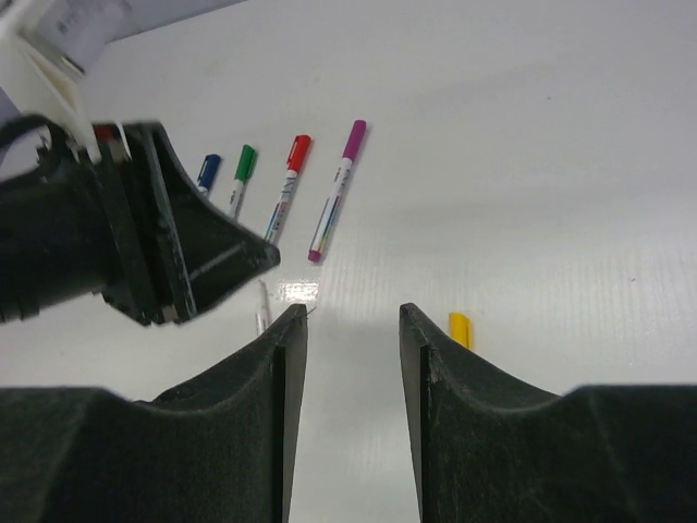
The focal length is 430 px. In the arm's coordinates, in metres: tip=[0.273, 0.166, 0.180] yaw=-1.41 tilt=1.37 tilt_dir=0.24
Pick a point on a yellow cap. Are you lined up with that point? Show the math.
Yellow cap: at (459, 321)
Spot straight below the gripper: (447, 392)
Gap right in the image ~ 0.014 m
Gap up in the image ~ 0.044 m
Image right, in the arm's axes = (cos(yaw), sin(yaw)) = (cos(-1.41), sin(-1.41)) = (0.160, -0.987)
Image up, in the arm's axes = (-sin(yaw), cos(yaw)) = (0.987, 0.160)
Move = gap right * image right + gap up * image up = 0.014 * (0.160, -0.987) + 0.044 * (0.987, 0.160) = (0.046, -0.007) m
New position = tip + move = (0.273, 0.166) + (0.046, -0.007) = (0.319, 0.159) m
Distance to move = sqrt(0.046**2 + (-0.007)**2) = 0.047 m
Lined up (within 0.02 m)? 0.047 >= 0.02, so no
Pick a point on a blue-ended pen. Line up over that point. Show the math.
Blue-ended pen: at (211, 162)
Spot straight below the gripper: (447, 392)
Gap right in the image ~ -0.221 m
Gap up in the image ~ 0.249 m
Image right, in the arm's axes = (cos(yaw), sin(yaw)) = (cos(-1.41), sin(-1.41)) = (0.160, -0.987)
Image up, in the arm's axes = (-sin(yaw), cos(yaw)) = (0.987, 0.160)
Move = gap right * image right + gap up * image up = -0.221 * (0.160, -0.987) + 0.249 * (0.987, 0.160) = (0.210, 0.258) m
New position = tip + move = (0.273, 0.166) + (0.210, 0.258) = (0.483, 0.424) m
Distance to move = sqrt(0.210**2 + 0.258**2) = 0.333 m
Already lined up (within 0.02 m)? 0.333 >= 0.02, so no
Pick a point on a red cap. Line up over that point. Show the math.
Red cap: at (298, 151)
Spot straight below the gripper: (447, 392)
Gap right in the image ~ -0.117 m
Gap up in the image ~ 0.231 m
Image right, in the arm's axes = (cos(yaw), sin(yaw)) = (cos(-1.41), sin(-1.41)) = (0.160, -0.987)
Image up, in the arm's axes = (-sin(yaw), cos(yaw)) = (0.987, 0.160)
Move = gap right * image right + gap up * image up = -0.117 * (0.160, -0.987) + 0.231 * (0.987, 0.160) = (0.209, 0.152) m
New position = tip + move = (0.273, 0.166) + (0.209, 0.152) = (0.482, 0.318) m
Distance to move = sqrt(0.209**2 + 0.152**2) = 0.258 m
Already lined up (within 0.02 m)? 0.258 >= 0.02, so no
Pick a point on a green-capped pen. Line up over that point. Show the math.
Green-capped pen: at (247, 157)
Spot straight below the gripper: (447, 392)
Gap right in the image ~ -0.175 m
Gap up in the image ~ 0.242 m
Image right, in the arm's axes = (cos(yaw), sin(yaw)) = (cos(-1.41), sin(-1.41)) = (0.160, -0.987)
Image up, in the arm's axes = (-sin(yaw), cos(yaw)) = (0.987, 0.160)
Move = gap right * image right + gap up * image up = -0.175 * (0.160, -0.987) + 0.242 * (0.987, 0.160) = (0.211, 0.211) m
New position = tip + move = (0.273, 0.166) + (0.211, 0.211) = (0.484, 0.377) m
Distance to move = sqrt(0.211**2 + 0.211**2) = 0.298 m
Already lined up (within 0.02 m)? 0.298 >= 0.02, so no
